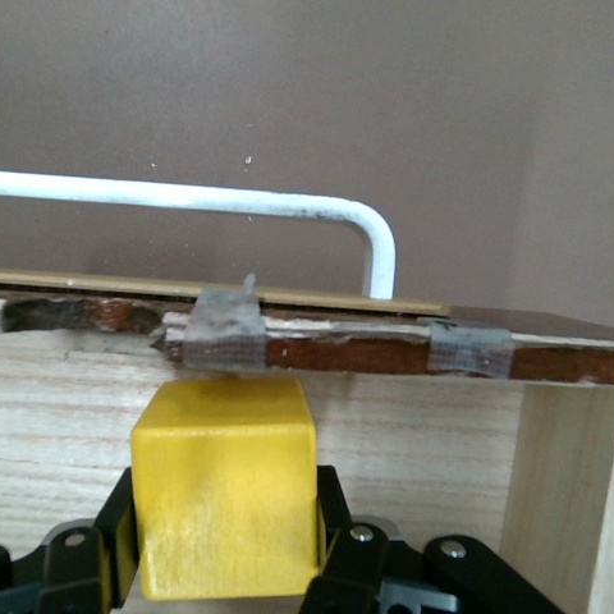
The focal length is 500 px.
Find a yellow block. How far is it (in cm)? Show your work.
Pixel: (223, 484)
Opposite edges: (133, 493), (317, 484)
Apparent size = √((317 − 133)² + (493 − 484)²) = 184 px
Real size ≈ 5.1 cm
Distance from the camera = focal length × real size ÷ apparent size = 500 × 5.1 ÷ 184 = 13.9 cm
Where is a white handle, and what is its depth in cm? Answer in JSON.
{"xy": [124, 196], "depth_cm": 14.7}
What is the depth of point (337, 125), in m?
0.28
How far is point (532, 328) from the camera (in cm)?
13.5
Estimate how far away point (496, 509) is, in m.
0.19
